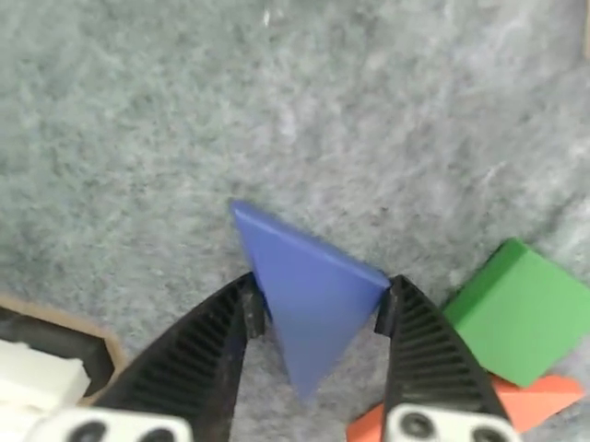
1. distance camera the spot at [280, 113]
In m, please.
0.097m.
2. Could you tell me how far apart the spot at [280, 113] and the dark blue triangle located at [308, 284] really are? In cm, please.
4.4cm.
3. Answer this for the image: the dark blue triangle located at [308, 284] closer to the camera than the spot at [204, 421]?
No.
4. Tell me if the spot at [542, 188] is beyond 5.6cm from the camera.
Yes.
